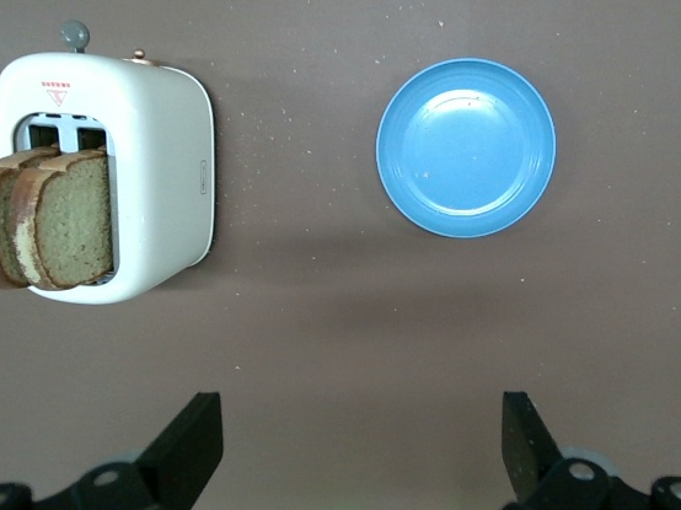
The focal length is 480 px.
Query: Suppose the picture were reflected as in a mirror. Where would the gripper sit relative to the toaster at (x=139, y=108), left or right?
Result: left
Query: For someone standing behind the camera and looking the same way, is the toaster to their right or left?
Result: left
